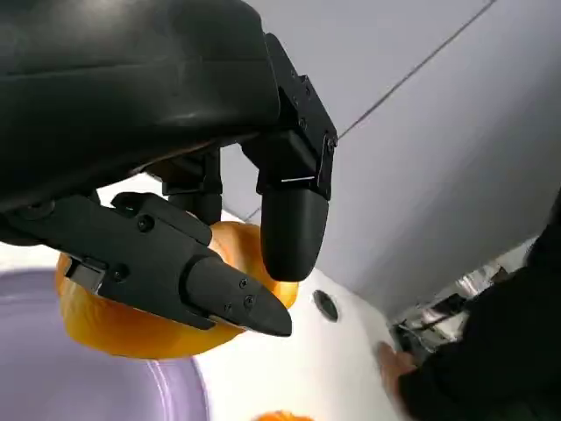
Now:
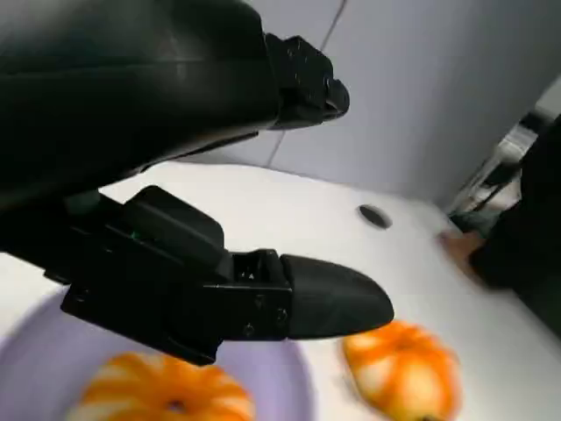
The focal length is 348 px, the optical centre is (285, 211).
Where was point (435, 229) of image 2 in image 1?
[377, 337]
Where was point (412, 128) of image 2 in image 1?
[387, 238]
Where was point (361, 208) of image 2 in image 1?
[318, 293]
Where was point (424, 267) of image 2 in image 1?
[357, 372]
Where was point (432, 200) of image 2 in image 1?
[382, 307]
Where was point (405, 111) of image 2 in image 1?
[386, 221]
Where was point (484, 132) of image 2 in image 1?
[446, 264]
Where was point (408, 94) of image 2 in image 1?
[394, 208]
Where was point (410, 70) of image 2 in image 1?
[402, 189]
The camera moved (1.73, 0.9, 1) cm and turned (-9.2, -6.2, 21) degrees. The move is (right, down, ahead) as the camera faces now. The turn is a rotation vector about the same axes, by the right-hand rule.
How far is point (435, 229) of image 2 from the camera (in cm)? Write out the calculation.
In image 1: (377, 337)
Lens distortion: small
Corrected for the turn = (377, 337) rotated by (9.2, 6.2, -21) degrees = (444, 234)
Parallax in x = 444 - 435 = 9 px, too small to triangulate
Depth ~ 50.9 cm
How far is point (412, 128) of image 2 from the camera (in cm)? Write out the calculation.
In image 1: (387, 238)
Lens distortion: small
Corrected for the turn = (387, 238) rotated by (9.2, 6.2, -21) degrees = (422, 136)
Parallax in x = 422 - 412 = 10 px
Pixels from centre = 422 - 285 = 137 px
Depth = (focal length * move right - pixels from centre * move ahead) / parallax = (348 * 1.73 - 137 * 1) / 10 = (602.04 - 137) / 10 = 465.04 / 10 = 46.5 cm
